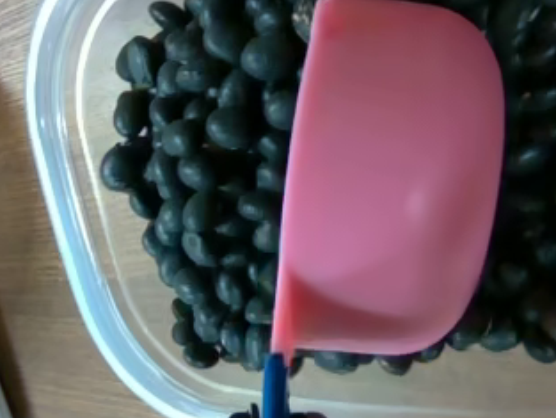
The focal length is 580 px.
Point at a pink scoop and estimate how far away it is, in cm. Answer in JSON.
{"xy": [398, 121], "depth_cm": 9.0}
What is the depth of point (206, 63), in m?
0.122
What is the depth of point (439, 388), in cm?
18.5
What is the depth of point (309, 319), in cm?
9.5
